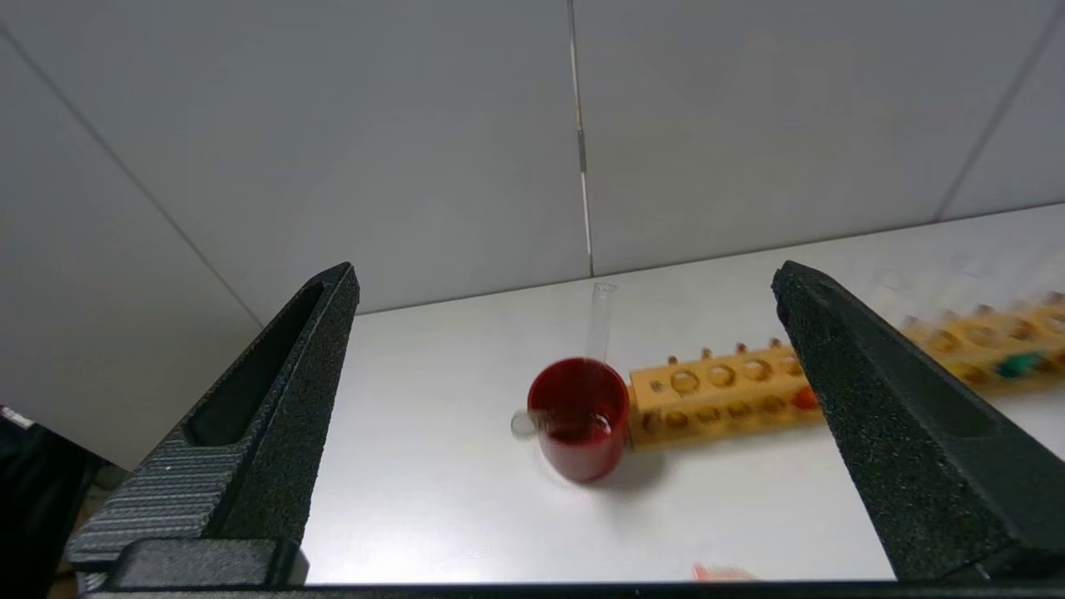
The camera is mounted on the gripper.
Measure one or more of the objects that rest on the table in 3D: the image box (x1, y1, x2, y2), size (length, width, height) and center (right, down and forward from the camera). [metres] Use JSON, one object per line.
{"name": "red cup", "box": [528, 358, 629, 482], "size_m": [0.085, 0.078, 0.081], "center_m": [0.042, 0.112, 0.476]}

